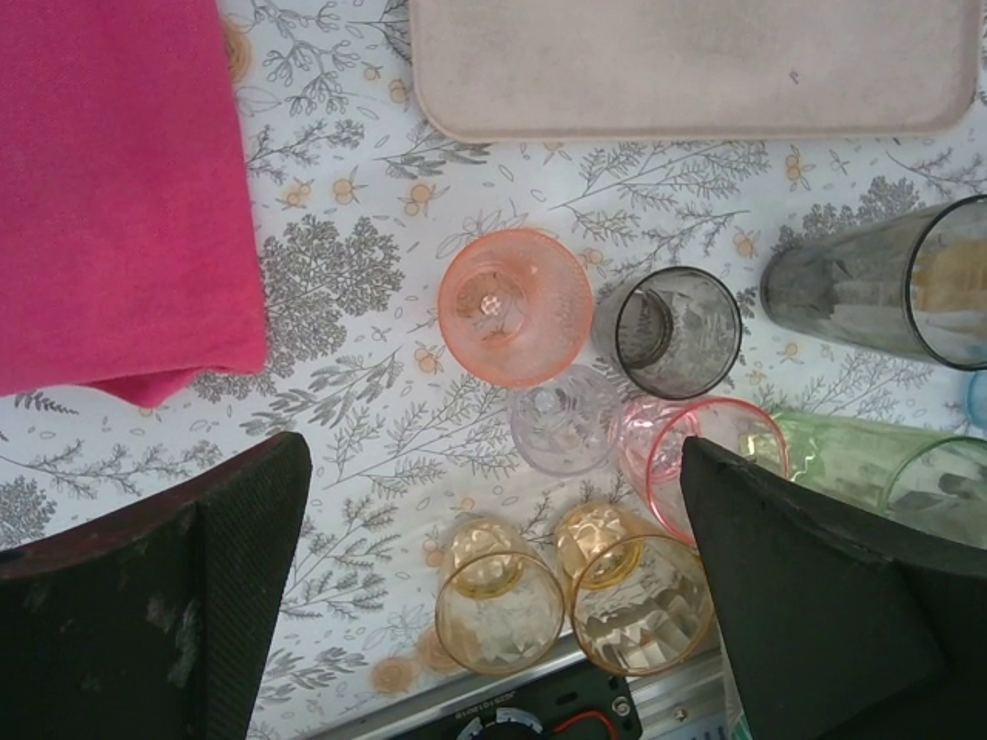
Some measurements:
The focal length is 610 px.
Horizontal move in the image needed to bring the magenta cloth at pixel x=131, y=293 to the pale beige tray at pixel x=512, y=70: right.
The vertical direction in the picture that takes the magenta cloth at pixel x=131, y=293 to the pale beige tray at pixel x=512, y=70 is up.
